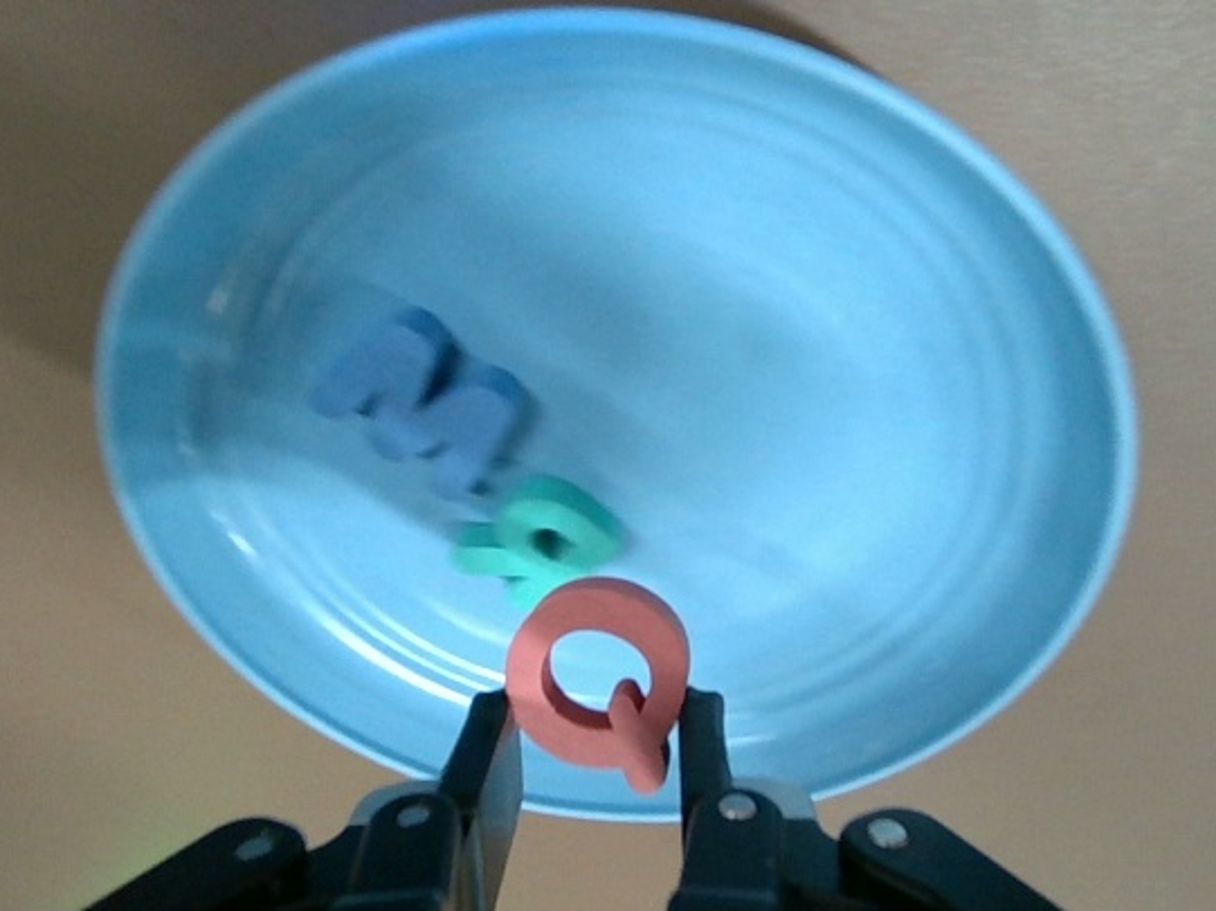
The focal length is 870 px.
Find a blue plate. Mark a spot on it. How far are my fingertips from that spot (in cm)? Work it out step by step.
Where the fingertips would meet: pixel (597, 734), depth ≈ 16.4 cm
Blue plate: pixel (875, 392), depth ≈ 17.3 cm
Forward = object depth - fingertip depth = 17.3 - 16.4 = 0.9 cm
Right of the fingertips ≈ 5.5 cm
Down from the fingertips ≈ -6.5 cm
Straight-line distance = √(forward² + right² + down²) = √(0.9² + 5.5² + (-6.5)²) = 8.6 cm
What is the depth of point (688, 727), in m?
0.14
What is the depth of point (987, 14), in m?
0.14
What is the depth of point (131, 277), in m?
0.14
